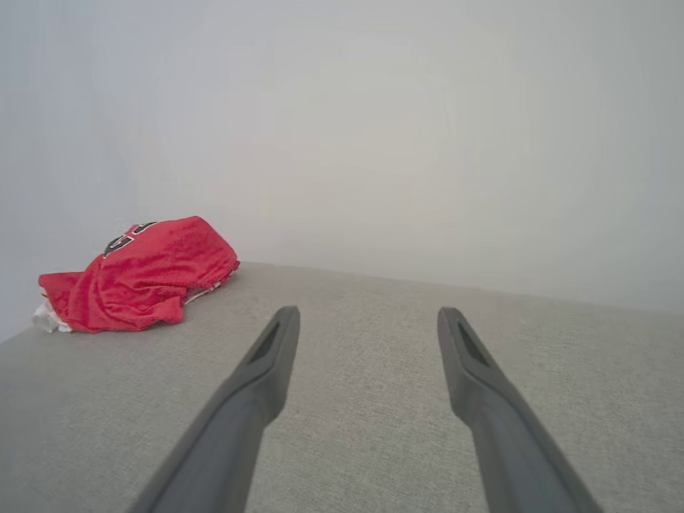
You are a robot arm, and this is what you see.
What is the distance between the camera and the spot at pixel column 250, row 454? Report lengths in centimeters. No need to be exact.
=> approx. 7 centimeters
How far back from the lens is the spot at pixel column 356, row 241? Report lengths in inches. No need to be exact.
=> approx. 27 inches
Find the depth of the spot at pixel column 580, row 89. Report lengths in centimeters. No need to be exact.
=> approx. 44 centimeters
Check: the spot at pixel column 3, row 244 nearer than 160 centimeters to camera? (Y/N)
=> Y
